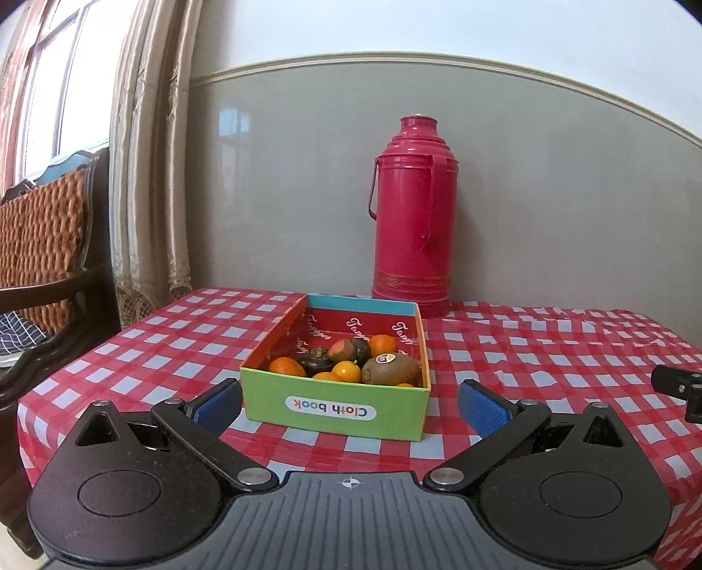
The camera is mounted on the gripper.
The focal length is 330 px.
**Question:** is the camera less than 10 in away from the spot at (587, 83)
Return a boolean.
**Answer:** false

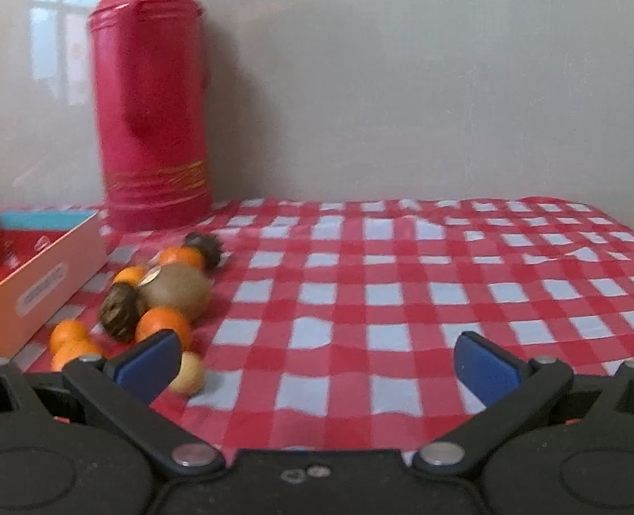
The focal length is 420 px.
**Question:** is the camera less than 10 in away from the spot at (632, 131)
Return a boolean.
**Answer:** false

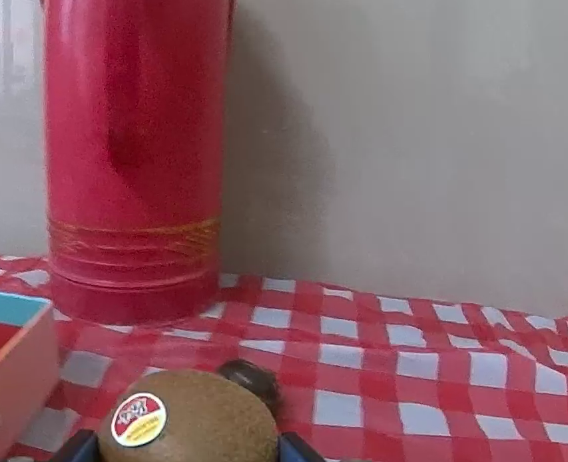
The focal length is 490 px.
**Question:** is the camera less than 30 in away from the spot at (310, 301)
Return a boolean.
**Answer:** true

